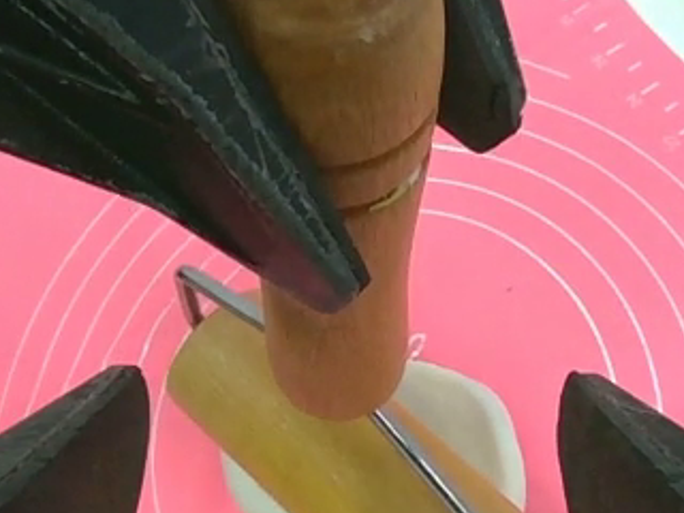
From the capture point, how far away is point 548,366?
10.78 inches

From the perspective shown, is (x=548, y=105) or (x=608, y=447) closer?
(x=608, y=447)

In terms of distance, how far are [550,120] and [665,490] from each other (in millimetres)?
226

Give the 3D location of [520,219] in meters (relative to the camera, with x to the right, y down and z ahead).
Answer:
(0.057, -0.012, 0.295)

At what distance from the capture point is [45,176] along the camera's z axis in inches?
14.12

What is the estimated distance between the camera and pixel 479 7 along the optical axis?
0.121 m

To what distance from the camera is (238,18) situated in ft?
0.329

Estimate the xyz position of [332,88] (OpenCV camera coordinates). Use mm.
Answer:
(-1, -18, 101)

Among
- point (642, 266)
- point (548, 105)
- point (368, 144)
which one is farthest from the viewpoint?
point (548, 105)

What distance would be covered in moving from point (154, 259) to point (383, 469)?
0.134 meters

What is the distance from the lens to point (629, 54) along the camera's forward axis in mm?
308

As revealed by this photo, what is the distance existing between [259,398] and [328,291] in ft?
0.407

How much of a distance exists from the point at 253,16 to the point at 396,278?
52mm

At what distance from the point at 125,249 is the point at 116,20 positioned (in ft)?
0.839

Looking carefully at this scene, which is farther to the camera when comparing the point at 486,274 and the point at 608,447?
the point at 486,274

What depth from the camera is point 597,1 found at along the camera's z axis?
32.0 centimetres

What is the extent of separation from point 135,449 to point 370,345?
0.130 feet

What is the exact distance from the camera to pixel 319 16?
0.322ft

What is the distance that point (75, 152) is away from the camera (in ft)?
0.390

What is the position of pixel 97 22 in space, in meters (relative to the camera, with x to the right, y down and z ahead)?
(-0.022, -0.021, 0.086)

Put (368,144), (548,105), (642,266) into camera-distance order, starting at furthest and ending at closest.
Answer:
(548,105) → (642,266) → (368,144)

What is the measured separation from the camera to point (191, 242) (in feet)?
1.076
